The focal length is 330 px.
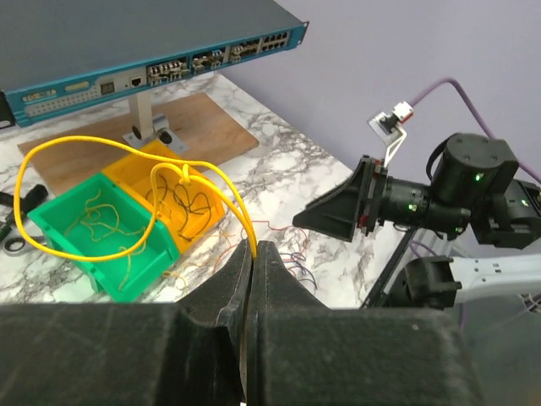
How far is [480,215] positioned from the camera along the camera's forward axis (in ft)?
1.281

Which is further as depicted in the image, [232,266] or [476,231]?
[476,231]

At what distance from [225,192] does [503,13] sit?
595mm

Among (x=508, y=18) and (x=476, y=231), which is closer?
(x=476, y=231)

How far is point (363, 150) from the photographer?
33.58 inches

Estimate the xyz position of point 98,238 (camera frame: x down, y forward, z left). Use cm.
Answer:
(5.1, 54.1, 28.7)

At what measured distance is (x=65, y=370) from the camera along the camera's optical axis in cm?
3.0

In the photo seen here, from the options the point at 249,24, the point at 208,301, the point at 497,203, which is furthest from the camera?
the point at 249,24

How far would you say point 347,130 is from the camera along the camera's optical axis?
2.796 feet

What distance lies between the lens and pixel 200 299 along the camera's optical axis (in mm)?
81

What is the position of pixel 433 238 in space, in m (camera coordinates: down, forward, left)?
(0.078, 0.801, -0.390)

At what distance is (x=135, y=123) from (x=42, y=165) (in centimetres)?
18.0

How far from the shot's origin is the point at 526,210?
1.224 feet

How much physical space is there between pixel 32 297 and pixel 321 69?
74.3 centimetres

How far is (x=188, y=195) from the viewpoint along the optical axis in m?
0.621

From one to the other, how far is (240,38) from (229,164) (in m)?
0.323

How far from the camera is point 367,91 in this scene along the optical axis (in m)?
0.771
